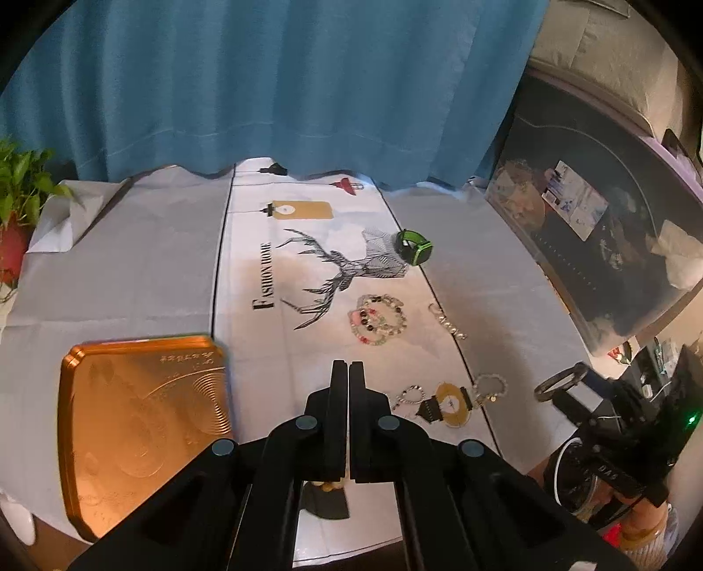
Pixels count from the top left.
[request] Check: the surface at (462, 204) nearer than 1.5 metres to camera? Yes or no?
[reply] yes
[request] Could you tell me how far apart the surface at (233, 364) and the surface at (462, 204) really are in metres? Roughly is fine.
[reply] 0.61
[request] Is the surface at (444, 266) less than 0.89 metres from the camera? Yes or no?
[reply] yes
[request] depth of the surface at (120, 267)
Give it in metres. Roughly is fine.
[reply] 0.31
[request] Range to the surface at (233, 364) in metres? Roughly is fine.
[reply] 0.27
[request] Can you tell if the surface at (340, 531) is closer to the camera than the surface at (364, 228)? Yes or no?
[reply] yes
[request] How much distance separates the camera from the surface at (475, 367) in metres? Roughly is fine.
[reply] 0.33
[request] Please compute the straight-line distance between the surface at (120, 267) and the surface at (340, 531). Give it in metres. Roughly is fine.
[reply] 0.46
